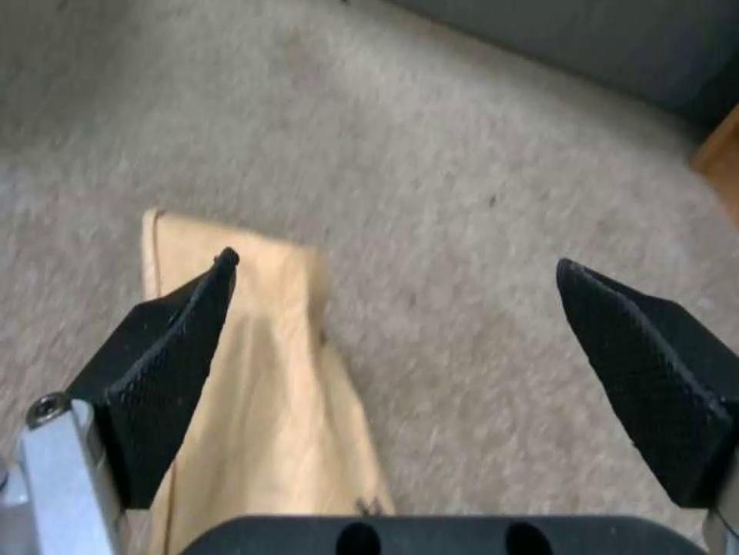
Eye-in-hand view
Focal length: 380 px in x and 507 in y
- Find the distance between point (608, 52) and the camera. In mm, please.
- 464 mm
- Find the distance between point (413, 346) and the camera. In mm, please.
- 209 mm
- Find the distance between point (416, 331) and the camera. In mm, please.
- 215 mm
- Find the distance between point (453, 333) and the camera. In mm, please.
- 221 mm
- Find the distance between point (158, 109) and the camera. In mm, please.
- 241 mm
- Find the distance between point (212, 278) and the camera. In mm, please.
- 104 mm
